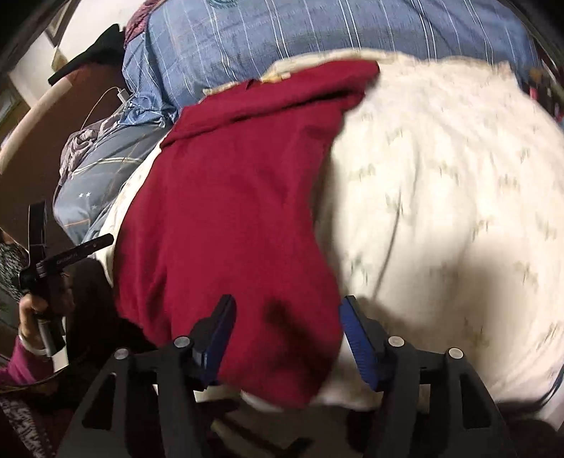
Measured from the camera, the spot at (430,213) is 0.114m away.
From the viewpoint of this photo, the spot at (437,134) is 0.138m away.
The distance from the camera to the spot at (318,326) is 0.116m.
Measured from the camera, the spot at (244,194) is 0.183m away.
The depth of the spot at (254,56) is 0.384m.
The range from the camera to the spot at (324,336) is 0.113m.
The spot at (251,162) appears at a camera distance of 0.201m.
